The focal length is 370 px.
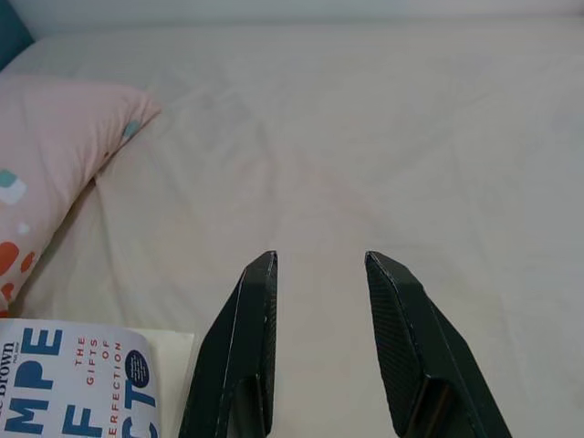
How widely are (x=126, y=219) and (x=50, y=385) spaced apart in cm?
21.9

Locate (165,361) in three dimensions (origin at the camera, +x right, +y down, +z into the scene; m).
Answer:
(-0.129, 0.150, 0.378)

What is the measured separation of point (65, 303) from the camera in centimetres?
43.6

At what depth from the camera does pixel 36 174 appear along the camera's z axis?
459mm

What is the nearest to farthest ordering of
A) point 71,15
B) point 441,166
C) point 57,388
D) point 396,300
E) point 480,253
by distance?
point 396,300
point 57,388
point 480,253
point 441,166
point 71,15

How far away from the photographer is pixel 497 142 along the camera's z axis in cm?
53.8

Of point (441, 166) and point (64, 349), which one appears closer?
point (64, 349)

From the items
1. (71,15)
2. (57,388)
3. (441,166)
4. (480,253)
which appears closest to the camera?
(57,388)

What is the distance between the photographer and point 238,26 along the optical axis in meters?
0.84

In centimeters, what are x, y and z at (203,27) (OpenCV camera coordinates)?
(-20.3, -43.0, 85.4)

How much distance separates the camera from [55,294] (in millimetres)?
445

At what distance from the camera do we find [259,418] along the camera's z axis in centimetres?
7.3

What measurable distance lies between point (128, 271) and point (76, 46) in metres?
0.68

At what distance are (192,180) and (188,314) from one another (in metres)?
0.21

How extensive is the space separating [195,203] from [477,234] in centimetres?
36.2

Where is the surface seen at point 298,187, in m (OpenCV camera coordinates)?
(0.009, -0.037, 0.509)

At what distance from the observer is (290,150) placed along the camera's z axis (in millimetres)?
560

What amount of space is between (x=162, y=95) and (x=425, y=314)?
2.357 ft

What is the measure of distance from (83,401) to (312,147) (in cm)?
41.5

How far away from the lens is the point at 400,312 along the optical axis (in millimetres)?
80

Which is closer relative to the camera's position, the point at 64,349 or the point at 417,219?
the point at 64,349

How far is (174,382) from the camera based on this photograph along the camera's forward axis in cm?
36.4

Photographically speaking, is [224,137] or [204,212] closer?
[204,212]
